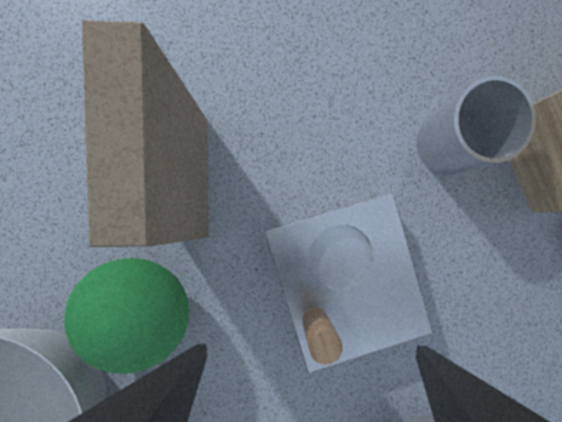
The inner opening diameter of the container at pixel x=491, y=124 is 42 millimeters.
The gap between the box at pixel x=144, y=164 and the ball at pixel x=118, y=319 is 15 millimeters.
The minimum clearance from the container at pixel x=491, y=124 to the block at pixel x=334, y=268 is 36 millimeters.
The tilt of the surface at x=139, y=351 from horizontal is 37 deg.
